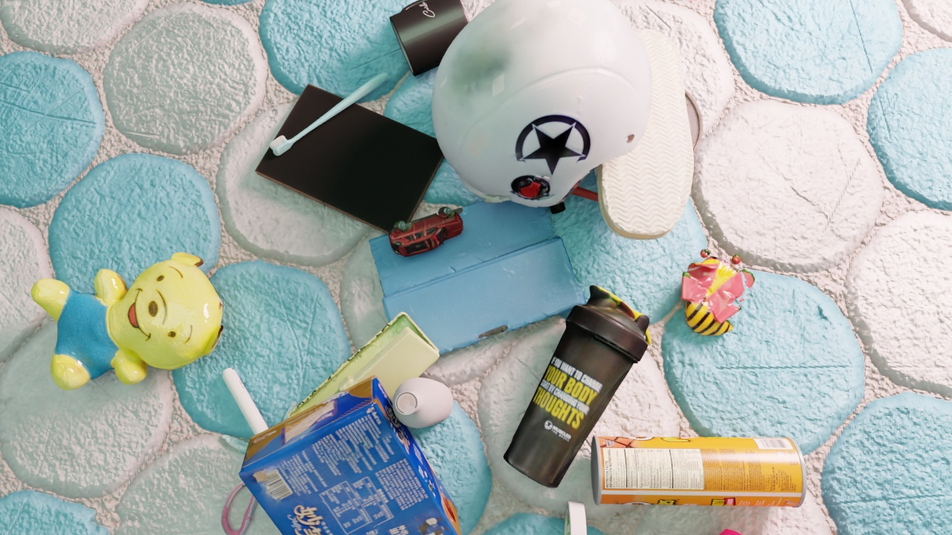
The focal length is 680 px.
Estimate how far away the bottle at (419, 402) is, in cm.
72.6
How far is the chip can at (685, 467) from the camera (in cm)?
75.3
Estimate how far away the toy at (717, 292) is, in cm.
80.5
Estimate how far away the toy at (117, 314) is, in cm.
82.3
